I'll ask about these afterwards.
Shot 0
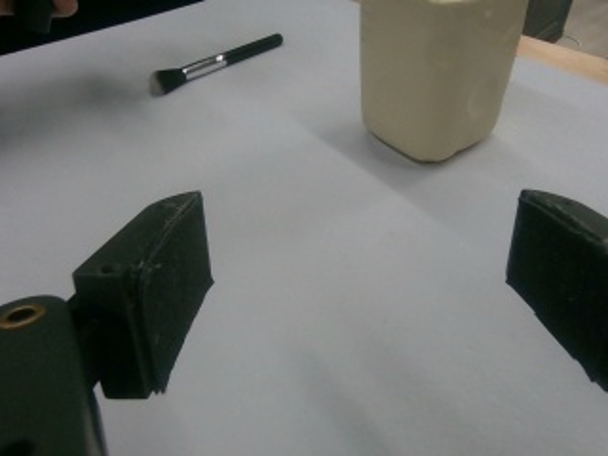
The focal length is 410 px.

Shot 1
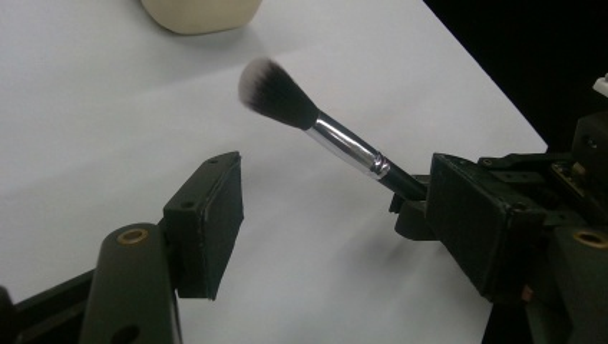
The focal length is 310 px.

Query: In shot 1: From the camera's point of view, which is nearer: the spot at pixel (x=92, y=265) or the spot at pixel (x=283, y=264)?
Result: The spot at pixel (x=92, y=265)
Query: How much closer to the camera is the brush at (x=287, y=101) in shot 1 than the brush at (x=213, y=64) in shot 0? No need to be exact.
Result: 299 millimetres
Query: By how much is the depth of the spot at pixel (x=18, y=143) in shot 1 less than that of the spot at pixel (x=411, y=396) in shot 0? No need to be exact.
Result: 32 millimetres
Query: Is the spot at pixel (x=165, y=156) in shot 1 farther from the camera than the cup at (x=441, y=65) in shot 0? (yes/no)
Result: No
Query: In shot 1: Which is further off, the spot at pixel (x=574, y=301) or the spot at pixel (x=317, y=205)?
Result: The spot at pixel (x=317, y=205)
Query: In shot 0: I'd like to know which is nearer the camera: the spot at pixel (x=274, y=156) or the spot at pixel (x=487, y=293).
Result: The spot at pixel (x=487, y=293)
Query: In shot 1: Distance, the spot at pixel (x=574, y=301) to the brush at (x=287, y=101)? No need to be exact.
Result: Roughly 99 millimetres
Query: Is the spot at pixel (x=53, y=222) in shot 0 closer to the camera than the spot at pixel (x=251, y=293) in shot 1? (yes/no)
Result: No
